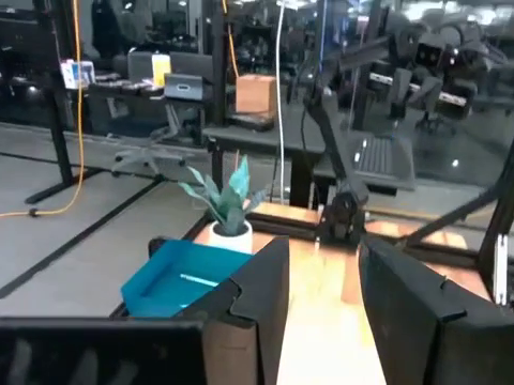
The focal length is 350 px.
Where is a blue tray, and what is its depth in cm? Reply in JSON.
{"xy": [187, 266], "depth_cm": 78.0}
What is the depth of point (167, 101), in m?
2.071
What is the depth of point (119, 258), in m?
2.118
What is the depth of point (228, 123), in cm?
136.4
